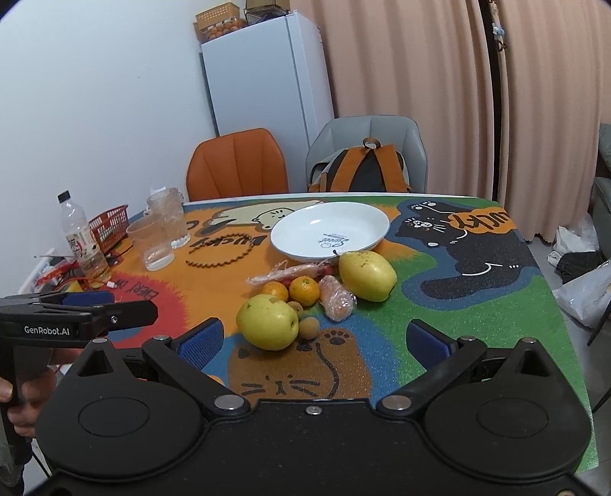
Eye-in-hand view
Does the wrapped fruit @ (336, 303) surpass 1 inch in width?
Yep
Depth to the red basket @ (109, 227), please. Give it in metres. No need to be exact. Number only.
0.66
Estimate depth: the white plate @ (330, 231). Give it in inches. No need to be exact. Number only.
21
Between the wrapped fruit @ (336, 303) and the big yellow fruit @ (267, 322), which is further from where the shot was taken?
wrapped fruit
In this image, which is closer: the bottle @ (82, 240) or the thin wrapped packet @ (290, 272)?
thin wrapped packet
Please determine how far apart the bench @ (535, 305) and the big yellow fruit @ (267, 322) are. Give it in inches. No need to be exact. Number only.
14
